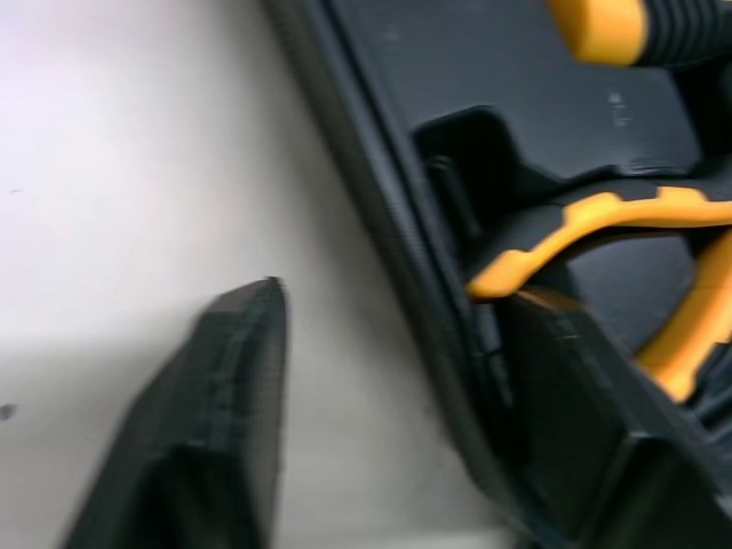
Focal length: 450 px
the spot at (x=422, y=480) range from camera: 10 cm
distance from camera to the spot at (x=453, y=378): 9 cm
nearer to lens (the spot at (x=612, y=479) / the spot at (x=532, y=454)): the spot at (x=612, y=479)
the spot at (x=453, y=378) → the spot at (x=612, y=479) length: 4 cm
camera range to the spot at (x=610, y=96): 10 cm
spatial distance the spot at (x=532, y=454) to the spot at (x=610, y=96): 8 cm
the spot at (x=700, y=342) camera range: 9 cm
